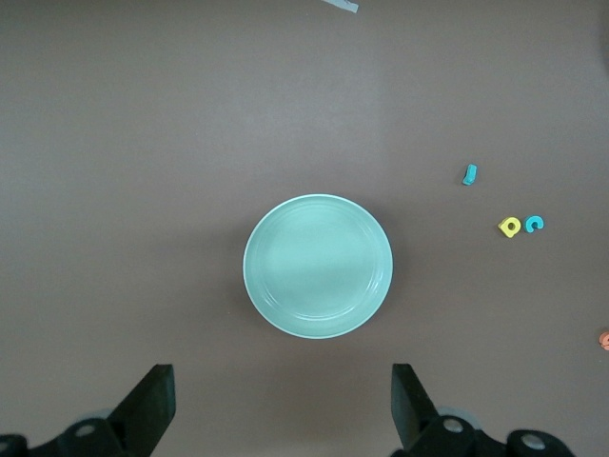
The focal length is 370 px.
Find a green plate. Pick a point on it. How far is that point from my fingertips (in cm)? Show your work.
Where the fingertips would meet: at (284, 372), depth ≈ 16.4 cm
Green plate: at (318, 262), depth ≈ 50.4 cm
Ahead = object depth − fingertip depth = 50.4 − 16.4 = 34.0 cm
Right of the fingertips ≈ 2.5 cm
Down from the fingertips ≈ -2.2 cm
Straight-line distance = √(ahead² + right² + down²) = √(34.0² + 2.5² + (-2.2)²) = 34.2 cm
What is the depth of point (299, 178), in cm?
48.8
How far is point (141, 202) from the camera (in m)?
0.487
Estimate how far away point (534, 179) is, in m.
0.498
